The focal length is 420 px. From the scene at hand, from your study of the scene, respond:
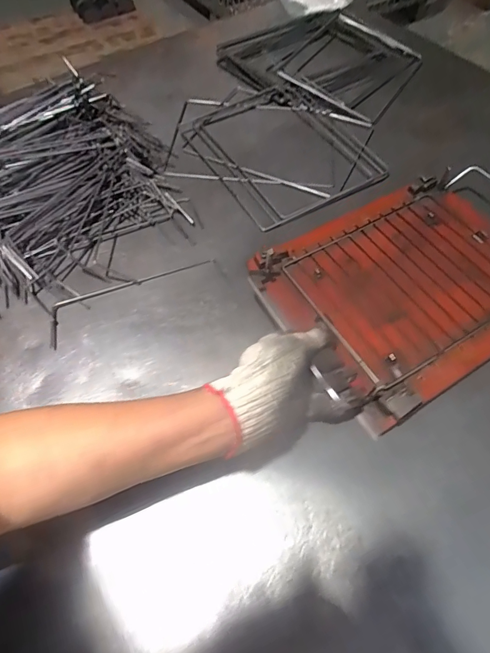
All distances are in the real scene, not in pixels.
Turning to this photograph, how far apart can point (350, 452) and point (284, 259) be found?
0.758 ft

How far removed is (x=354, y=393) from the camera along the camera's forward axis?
389 millimetres

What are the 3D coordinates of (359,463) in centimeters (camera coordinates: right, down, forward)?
(10.7, 12.8, 39.4)

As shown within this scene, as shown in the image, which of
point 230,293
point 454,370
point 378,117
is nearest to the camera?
point 454,370

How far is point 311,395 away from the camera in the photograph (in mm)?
394

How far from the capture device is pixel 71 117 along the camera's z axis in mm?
587

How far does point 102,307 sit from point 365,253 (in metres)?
0.322

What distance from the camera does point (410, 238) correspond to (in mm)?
529

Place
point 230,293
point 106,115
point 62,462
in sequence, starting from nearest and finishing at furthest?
point 62,462
point 230,293
point 106,115

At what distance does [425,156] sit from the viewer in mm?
606

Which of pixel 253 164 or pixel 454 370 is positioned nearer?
pixel 454 370

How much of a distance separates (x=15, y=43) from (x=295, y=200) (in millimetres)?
2082

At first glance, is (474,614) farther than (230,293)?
No

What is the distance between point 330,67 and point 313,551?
0.753 metres

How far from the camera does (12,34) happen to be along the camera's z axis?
1.853 m

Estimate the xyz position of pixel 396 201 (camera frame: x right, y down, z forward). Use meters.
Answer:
(0.201, -0.165, 0.557)

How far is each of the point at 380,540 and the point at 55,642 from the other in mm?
316

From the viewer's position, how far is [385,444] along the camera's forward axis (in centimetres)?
40.3

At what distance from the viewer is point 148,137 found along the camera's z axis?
60.3 centimetres

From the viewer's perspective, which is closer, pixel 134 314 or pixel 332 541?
pixel 332 541

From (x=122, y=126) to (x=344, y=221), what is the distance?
13.62 inches

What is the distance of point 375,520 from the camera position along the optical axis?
37.1cm

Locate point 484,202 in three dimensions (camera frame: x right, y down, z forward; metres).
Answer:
(0.316, -0.164, 0.556)
